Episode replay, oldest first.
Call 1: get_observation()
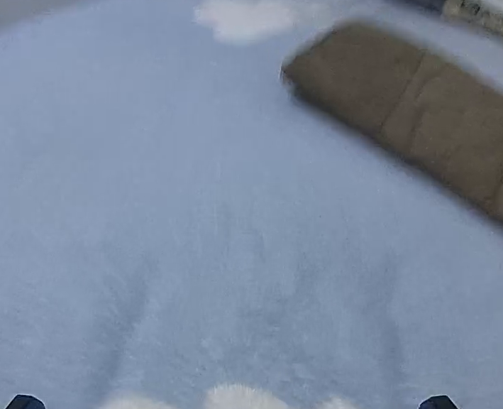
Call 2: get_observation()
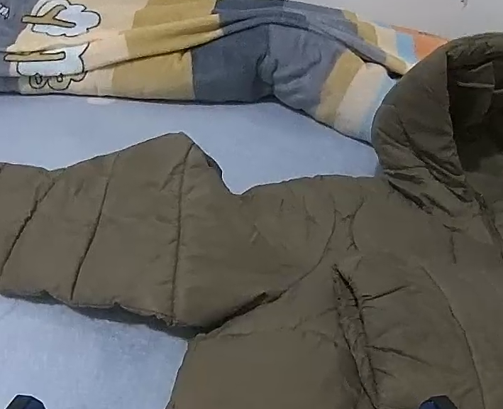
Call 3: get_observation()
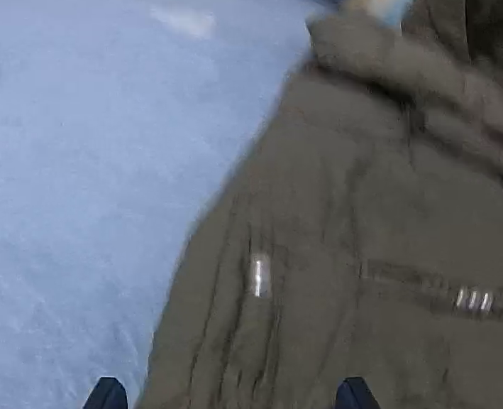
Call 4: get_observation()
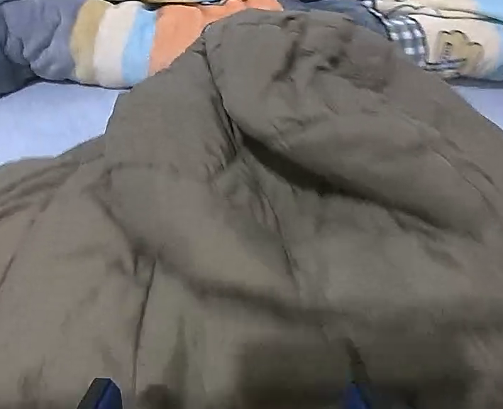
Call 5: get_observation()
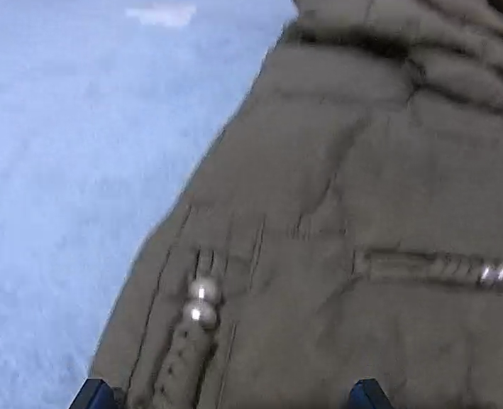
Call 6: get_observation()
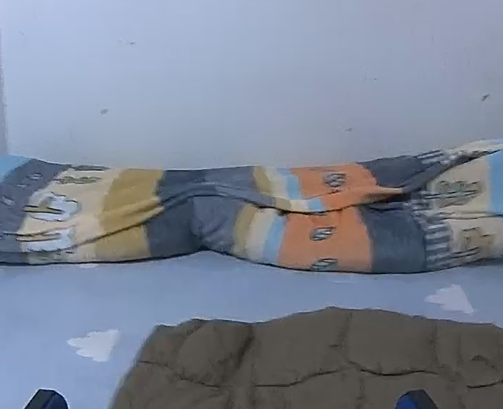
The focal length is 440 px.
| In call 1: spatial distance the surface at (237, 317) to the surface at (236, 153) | 97 mm. |
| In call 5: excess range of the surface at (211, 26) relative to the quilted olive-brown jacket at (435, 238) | 223 mm. |
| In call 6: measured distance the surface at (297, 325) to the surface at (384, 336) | 91 mm. |
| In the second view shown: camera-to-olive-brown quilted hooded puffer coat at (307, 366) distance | 240 mm. |
